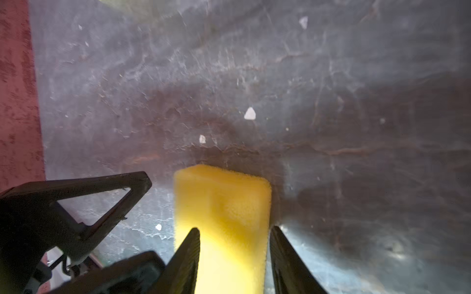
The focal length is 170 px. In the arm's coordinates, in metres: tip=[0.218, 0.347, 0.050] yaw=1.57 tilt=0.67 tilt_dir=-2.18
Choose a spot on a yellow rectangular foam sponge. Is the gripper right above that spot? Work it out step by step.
Yellow rectangular foam sponge: at (224, 203)
Going straight down, the gripper lands at: (237, 230)
Offset right in the image ~ -0.010 m
Offset up in the image ~ 0.014 m
Image right, in the arm's axes = (cos(yaw), sin(yaw)) = (cos(1.57), sin(1.57)) = (0.001, 1.000)
Image up, in the arm's axes = (-sin(yaw), cos(yaw)) = (-1.000, 0.001)
Move = offset right * image right + offset up * image up = -0.010 * (0.001, 1.000) + 0.014 * (-1.000, 0.001) = (-0.014, -0.010) m
Goal = tip + move = (0.218, 0.347) + (-0.014, -0.010) = (0.204, 0.337) m
Length of the move = sqrt((-0.014)**2 + (-0.010)**2) = 0.017 m
Lined up (within 0.02 m)? 0.017 < 0.02, so yes
